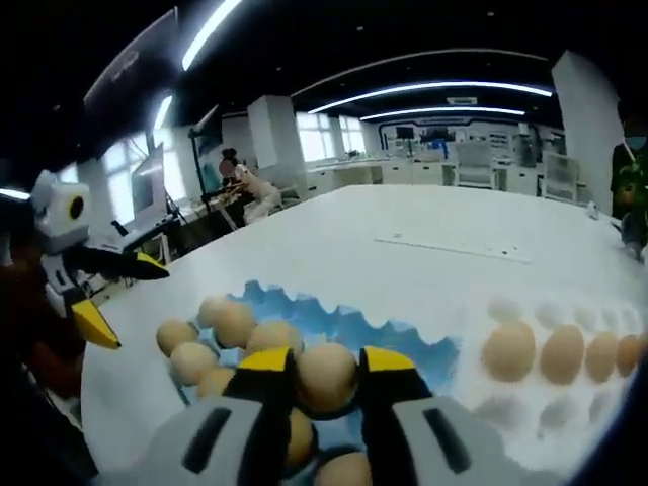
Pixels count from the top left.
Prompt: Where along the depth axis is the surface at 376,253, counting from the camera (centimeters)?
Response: approximately 33.3 cm

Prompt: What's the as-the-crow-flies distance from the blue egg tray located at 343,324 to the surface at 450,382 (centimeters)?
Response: approximately 9.6 cm

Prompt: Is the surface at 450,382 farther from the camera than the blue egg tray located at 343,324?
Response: no

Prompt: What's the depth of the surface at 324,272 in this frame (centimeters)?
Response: approximately 30.8 cm

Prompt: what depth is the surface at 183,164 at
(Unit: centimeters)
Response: approximately 328.1 cm

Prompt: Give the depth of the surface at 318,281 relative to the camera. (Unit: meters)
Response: approximately 0.288 m

